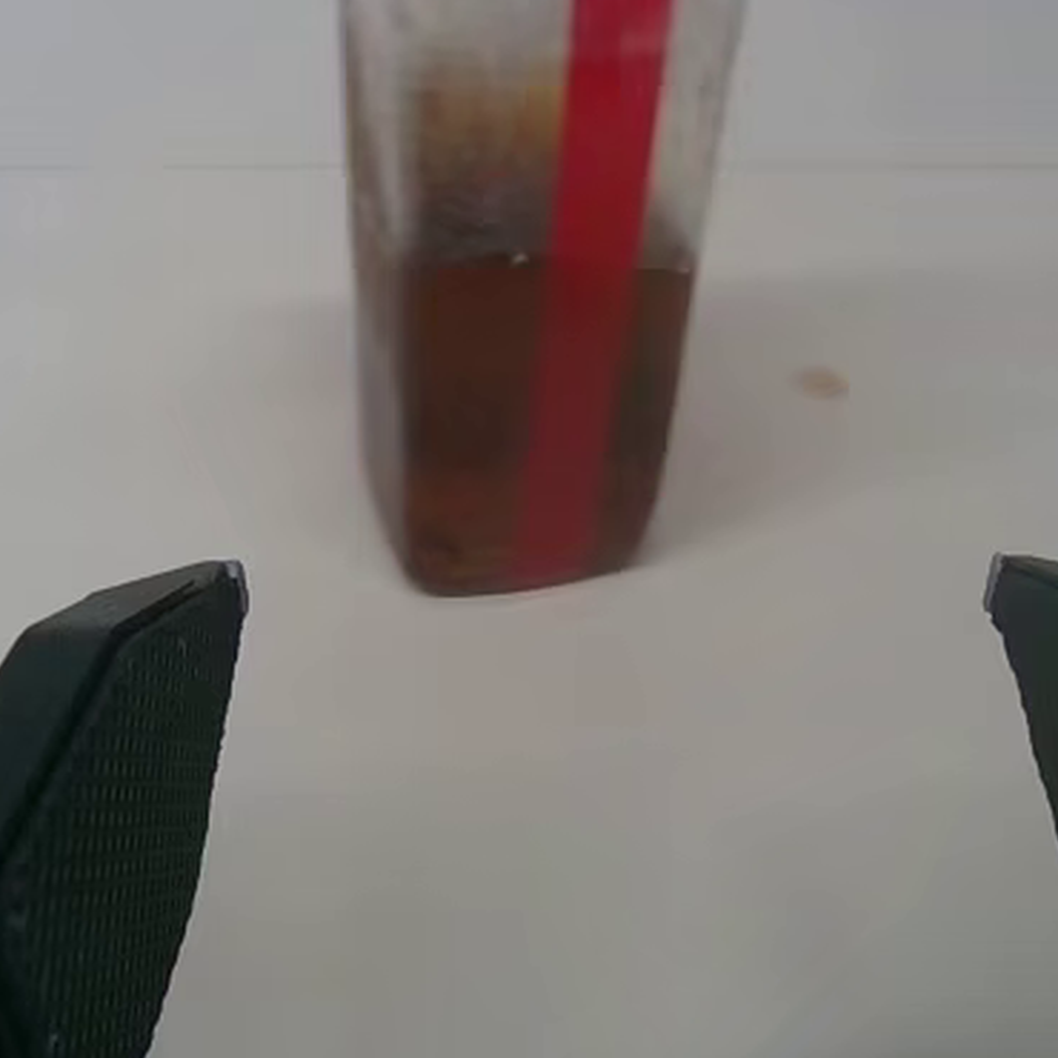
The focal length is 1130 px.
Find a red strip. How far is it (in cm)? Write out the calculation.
Pixel: (570, 404)
Edge pixels: (556, 192), (644, 200)
Size in pixels = √((644 - 556)² + (200 - 192)²) = 88 px
True size ≈ 1.2 cm
Depth = focal length × true size / size in pixels = 1130 × 1.2 / 88 = 15.4 cm
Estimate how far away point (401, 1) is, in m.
0.128
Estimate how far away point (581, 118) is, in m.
0.137
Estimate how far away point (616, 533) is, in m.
0.180
